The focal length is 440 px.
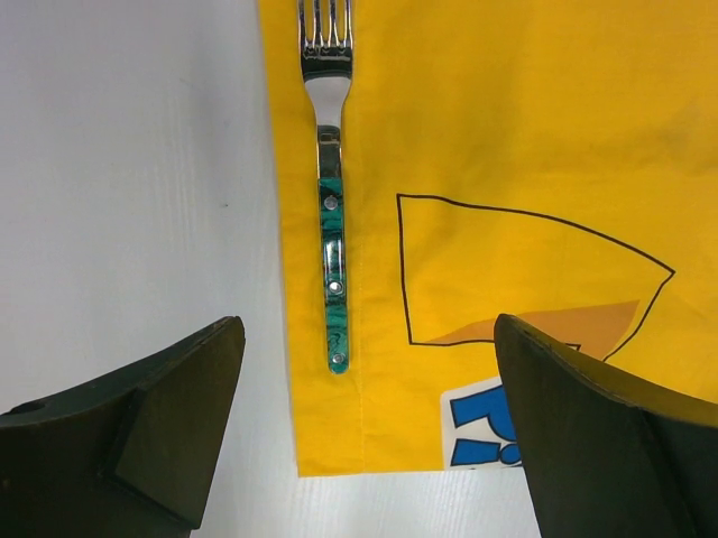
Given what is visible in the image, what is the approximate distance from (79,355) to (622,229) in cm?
31.6

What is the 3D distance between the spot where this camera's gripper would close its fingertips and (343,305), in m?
0.091

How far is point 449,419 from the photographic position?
28.2cm

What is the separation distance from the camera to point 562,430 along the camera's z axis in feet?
0.317

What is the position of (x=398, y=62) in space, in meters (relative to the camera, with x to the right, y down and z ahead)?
(0.016, -0.095, 0.200)

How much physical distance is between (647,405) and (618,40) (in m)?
0.193

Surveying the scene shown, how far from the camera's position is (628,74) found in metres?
0.205

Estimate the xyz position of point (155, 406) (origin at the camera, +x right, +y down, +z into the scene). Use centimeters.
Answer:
(-4.3, 2.8, 8.9)

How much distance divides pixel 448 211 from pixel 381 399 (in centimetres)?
12.4

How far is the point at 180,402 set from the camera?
0.101 m

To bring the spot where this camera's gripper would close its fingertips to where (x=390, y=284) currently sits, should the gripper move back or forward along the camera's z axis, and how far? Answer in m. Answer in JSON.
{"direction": "forward", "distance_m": 0.093}

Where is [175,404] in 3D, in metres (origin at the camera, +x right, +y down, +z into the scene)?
(-0.043, 0.030, 0.099)

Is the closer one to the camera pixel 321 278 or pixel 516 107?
pixel 516 107

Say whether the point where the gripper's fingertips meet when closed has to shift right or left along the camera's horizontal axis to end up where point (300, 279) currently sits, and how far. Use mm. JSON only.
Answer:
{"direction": "left", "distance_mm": 36}

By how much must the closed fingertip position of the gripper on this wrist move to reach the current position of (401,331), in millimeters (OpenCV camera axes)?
(20, 16, 105)

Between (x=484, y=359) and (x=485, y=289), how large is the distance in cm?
4.7

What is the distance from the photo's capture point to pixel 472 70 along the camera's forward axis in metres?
0.203

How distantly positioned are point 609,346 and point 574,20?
0.598 ft

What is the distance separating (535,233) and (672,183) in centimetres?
7.4

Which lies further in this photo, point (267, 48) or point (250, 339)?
point (250, 339)

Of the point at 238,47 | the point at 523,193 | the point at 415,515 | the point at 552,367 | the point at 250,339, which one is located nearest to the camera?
the point at 552,367

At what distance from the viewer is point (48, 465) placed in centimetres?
6.1

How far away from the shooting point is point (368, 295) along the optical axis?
245mm

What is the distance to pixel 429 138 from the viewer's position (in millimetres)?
214

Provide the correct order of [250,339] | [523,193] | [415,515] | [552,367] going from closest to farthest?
[552,367]
[523,193]
[250,339]
[415,515]

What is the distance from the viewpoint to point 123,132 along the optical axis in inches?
8.21

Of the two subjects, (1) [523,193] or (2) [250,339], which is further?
(2) [250,339]
